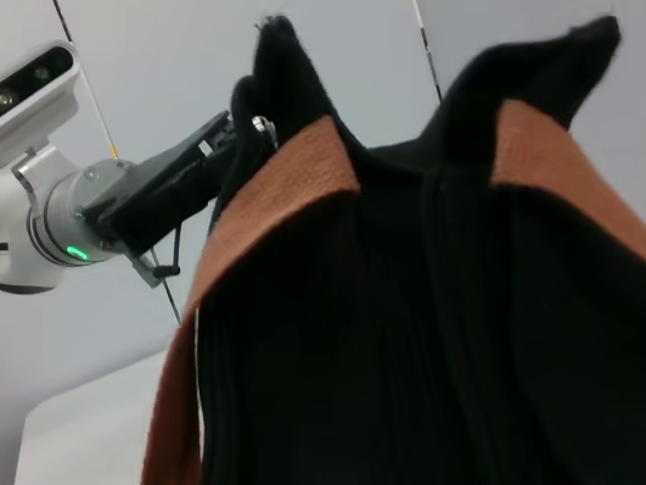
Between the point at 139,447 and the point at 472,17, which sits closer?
the point at 139,447

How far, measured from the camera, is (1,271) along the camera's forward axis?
458 mm

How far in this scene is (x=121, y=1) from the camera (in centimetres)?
79.2

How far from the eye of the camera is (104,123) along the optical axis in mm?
811

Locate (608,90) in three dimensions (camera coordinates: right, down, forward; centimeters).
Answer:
(26.8, -14.2, 70.0)

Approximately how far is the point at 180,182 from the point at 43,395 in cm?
58.0

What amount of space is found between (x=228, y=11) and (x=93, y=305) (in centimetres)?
36.7

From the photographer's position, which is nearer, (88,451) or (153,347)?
(88,451)

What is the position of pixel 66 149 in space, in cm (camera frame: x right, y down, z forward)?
(-28.0, -10.2, 80.2)

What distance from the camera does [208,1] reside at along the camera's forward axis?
82.3cm

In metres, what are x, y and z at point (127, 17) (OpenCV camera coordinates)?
(-0.213, -0.244, 0.797)

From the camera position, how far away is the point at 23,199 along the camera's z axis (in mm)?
441

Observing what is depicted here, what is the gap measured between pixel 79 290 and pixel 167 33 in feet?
1.00

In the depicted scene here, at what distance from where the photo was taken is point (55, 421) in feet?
2.55

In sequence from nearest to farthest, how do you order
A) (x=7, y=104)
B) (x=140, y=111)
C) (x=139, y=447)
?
(x=7, y=104)
(x=139, y=447)
(x=140, y=111)

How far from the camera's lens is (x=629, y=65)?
26.18 inches

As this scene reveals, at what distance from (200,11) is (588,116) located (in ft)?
1.41

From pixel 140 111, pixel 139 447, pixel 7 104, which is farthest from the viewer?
pixel 140 111

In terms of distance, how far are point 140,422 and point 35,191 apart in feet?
1.12

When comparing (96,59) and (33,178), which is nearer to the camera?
(33,178)

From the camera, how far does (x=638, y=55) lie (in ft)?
2.14

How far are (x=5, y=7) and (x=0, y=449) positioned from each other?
47.8 centimetres

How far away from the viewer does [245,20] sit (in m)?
0.84
